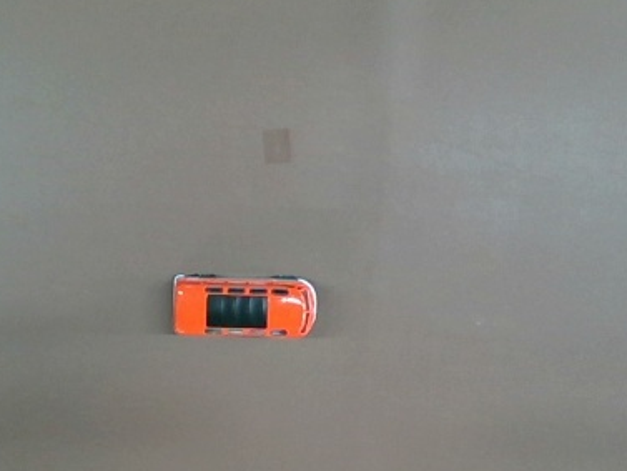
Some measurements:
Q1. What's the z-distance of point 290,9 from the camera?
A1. 22.4 in

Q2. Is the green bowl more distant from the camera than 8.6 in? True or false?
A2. This photo doesn't show any green bowl.

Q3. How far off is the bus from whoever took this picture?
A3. 21.0 in

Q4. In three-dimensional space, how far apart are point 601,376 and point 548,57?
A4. 11.7 in

